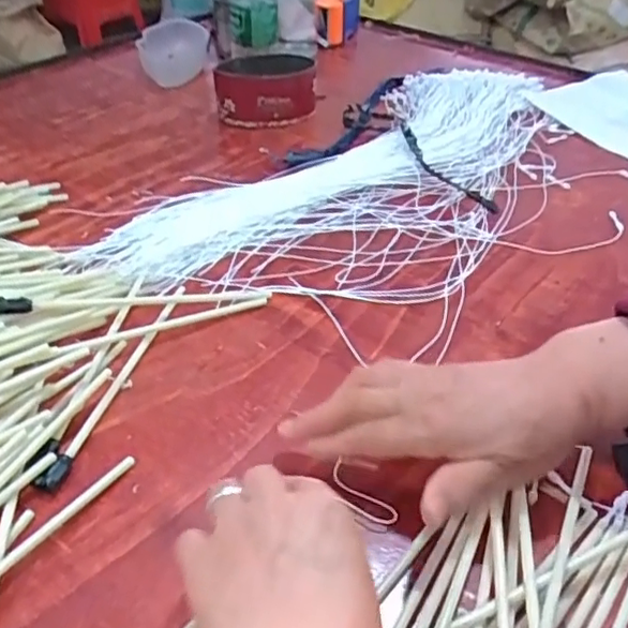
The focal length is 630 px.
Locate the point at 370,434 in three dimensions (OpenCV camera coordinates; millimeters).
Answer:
(31, 67, 355)

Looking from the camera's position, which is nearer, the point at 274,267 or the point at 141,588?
the point at 141,588

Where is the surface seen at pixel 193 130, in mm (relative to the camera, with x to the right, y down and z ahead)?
(-147, -224, 771)

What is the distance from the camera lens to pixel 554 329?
1.633 feet

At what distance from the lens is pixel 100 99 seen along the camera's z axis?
82.9 cm

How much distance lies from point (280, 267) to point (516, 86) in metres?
0.492

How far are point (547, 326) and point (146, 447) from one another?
0.314 m

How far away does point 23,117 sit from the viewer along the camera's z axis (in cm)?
78.4

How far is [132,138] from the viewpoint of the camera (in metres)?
0.748

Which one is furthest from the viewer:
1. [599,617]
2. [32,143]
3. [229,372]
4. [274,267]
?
[32,143]

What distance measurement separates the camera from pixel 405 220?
60.0cm

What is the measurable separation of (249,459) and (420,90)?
606 mm

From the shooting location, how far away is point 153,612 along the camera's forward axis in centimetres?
32.5

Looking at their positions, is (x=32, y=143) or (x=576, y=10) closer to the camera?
(x=32, y=143)

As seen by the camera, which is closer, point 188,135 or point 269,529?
point 269,529

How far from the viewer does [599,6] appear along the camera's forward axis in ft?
6.826

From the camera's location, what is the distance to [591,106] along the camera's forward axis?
2.678 feet

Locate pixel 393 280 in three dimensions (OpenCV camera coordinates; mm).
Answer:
(67, -28, 533)

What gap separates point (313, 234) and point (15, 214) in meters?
0.275

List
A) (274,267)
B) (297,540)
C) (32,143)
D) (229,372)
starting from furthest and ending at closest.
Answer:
1. (32,143)
2. (274,267)
3. (229,372)
4. (297,540)

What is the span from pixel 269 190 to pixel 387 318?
0.660ft

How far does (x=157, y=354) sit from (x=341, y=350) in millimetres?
136

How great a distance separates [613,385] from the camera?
0.332 meters
